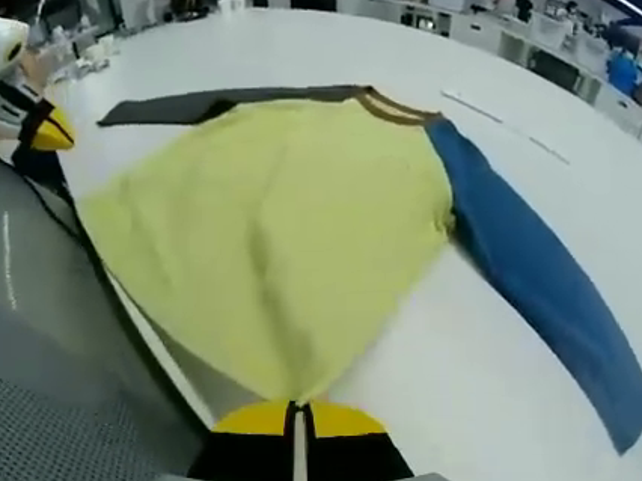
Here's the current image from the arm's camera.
Which is closer to the camera if you compare point [469, 299] and point [281, 6]?
Point [469, 299].
Can you tell me whether point [106, 58] or point [143, 406] is closer to the camera?
Point [143, 406].
Can you see whether point [412, 332] or point [466, 474] is farther from the camera?
Point [412, 332].
What's the depth of point [154, 424] in this frame?
16.4 cm.
